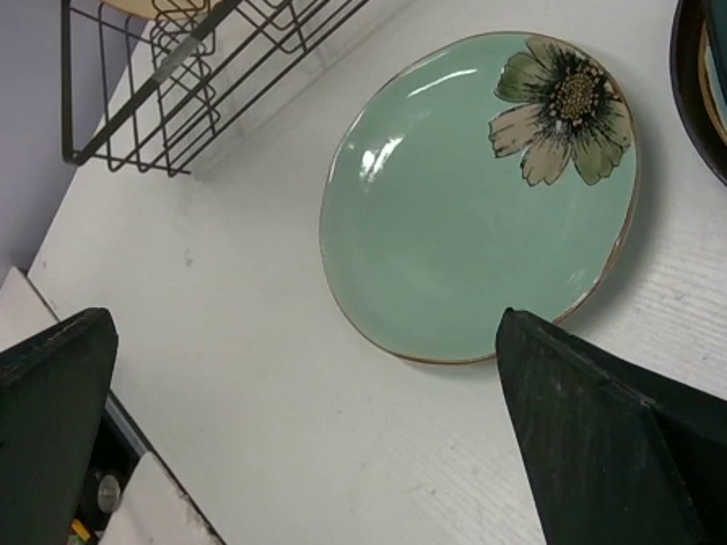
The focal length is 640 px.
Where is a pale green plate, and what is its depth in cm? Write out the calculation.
Pixel: (482, 186)
Edge pixels: (327, 275), (629, 116)
Span in pixels = √((629 − 327)² + (275 − 116)²) = 341 px
True span ≈ 19.9 cm
Depth = focal length × true span ÷ span in pixels = 640 × 19.9 ÷ 341 = 37.3 cm
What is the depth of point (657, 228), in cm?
30.2
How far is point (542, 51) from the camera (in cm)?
35.3
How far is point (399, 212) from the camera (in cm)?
40.9
